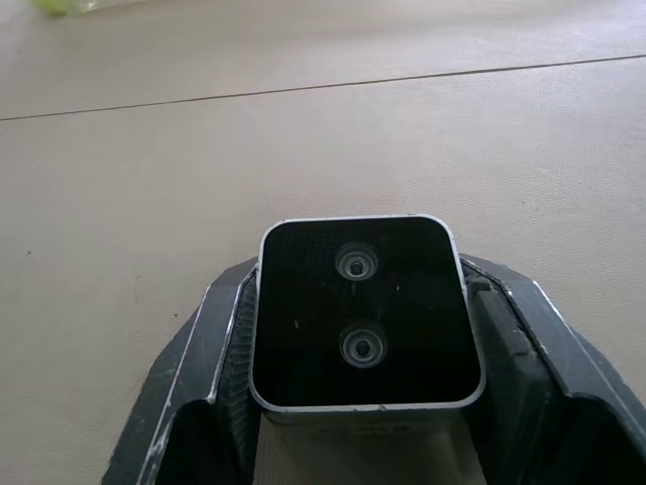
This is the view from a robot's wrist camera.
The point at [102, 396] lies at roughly 0.099 metres from the camera.
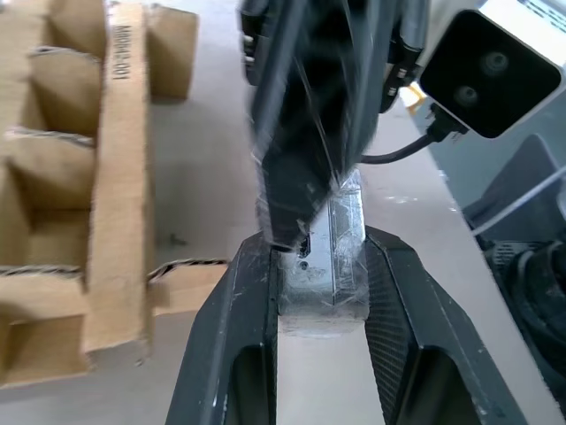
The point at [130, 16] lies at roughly 0.170 metres from the camera.
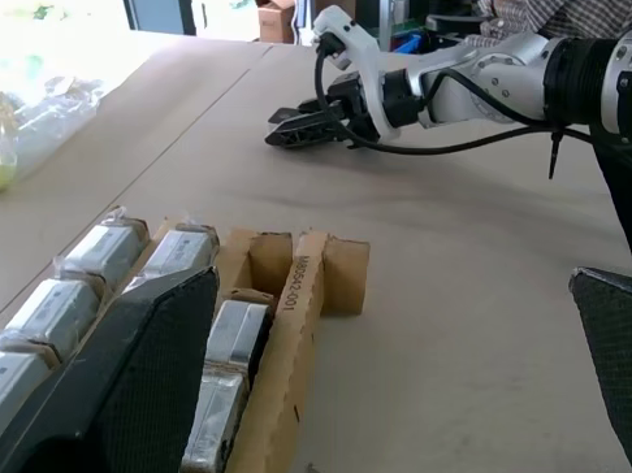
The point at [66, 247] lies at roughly 0.367 metres from the camera.
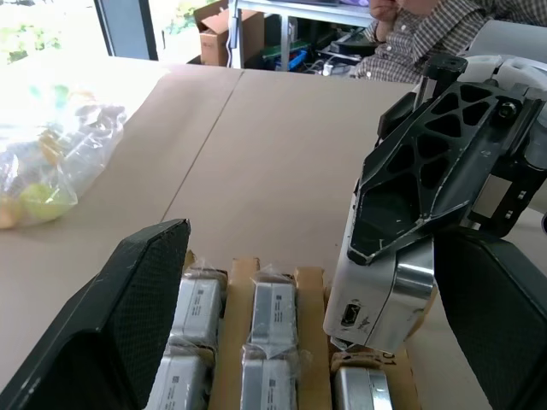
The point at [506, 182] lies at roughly 0.108 metres from the camera.
